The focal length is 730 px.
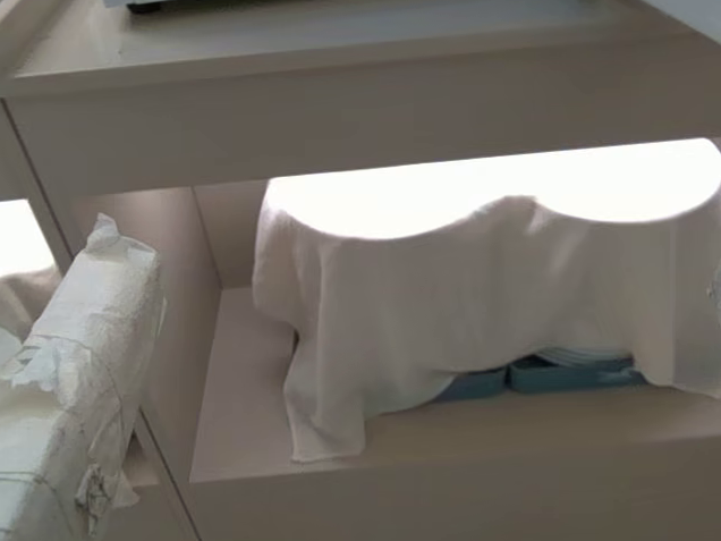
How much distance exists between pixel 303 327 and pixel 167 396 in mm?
184

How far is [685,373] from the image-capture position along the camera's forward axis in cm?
82.0

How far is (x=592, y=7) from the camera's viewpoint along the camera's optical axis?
1.734 feet

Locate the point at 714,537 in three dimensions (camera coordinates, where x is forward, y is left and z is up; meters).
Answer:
(0.972, -0.489, -0.367)

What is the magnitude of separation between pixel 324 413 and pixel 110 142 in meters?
0.419

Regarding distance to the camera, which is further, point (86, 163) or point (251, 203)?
point (251, 203)

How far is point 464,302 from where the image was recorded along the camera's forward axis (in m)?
0.810

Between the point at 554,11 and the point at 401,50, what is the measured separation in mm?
114

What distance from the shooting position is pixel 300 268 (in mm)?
839

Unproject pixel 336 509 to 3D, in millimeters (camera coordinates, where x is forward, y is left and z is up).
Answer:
(886, 29, -293)

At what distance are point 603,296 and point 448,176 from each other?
0.706 ft

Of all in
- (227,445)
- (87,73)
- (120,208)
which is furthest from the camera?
(227,445)

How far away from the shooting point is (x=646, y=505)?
912 mm

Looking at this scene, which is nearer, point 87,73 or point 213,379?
point 87,73

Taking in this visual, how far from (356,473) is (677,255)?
429 millimetres

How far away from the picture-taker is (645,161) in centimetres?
79.8

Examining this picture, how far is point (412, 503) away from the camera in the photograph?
885mm

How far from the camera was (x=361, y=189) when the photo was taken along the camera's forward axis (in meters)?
0.813

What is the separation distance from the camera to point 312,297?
0.847 m

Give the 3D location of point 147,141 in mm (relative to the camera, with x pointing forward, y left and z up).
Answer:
(564, 160, 97)

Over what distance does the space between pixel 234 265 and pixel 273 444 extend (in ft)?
1.015

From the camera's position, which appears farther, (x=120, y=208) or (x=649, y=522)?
(x=649, y=522)

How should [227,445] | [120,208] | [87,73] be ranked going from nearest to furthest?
[87,73] < [120,208] < [227,445]
